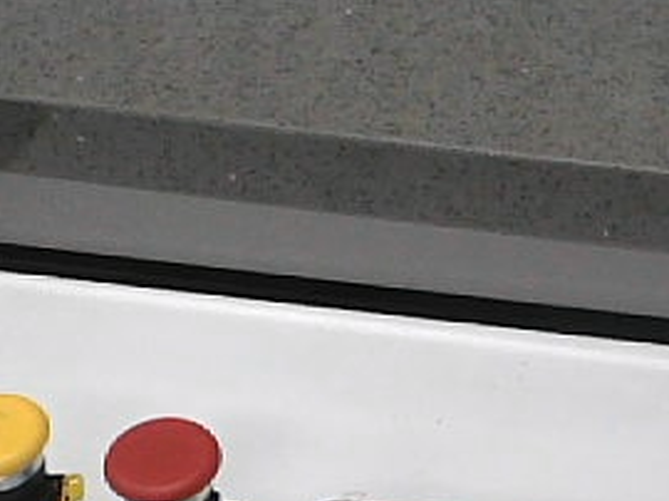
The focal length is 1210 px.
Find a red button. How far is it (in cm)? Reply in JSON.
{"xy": [162, 460], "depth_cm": 40.3}
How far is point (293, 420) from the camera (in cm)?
52.5
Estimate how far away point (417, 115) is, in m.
0.525
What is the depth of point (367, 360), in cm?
55.4
